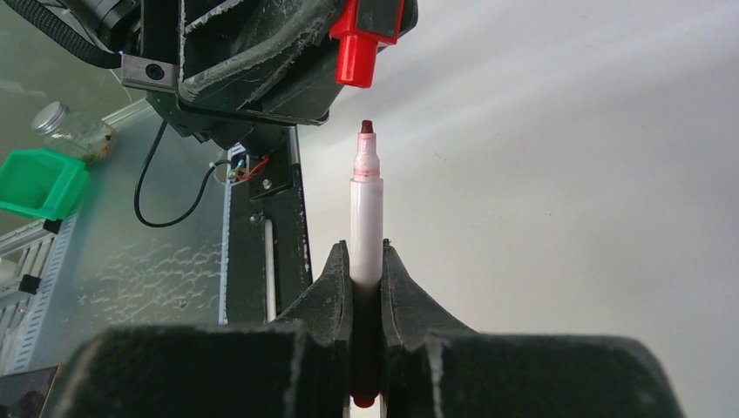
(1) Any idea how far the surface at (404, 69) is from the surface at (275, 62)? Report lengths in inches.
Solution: 20.6 inches
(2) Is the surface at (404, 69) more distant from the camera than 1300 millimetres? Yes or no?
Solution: No
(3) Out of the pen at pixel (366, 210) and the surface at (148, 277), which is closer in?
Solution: The pen at pixel (366, 210)
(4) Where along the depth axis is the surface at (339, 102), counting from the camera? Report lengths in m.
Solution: 0.604 metres
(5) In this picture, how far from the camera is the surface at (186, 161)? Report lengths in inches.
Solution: 26.1 inches
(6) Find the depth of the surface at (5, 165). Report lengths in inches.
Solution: 28.6 inches
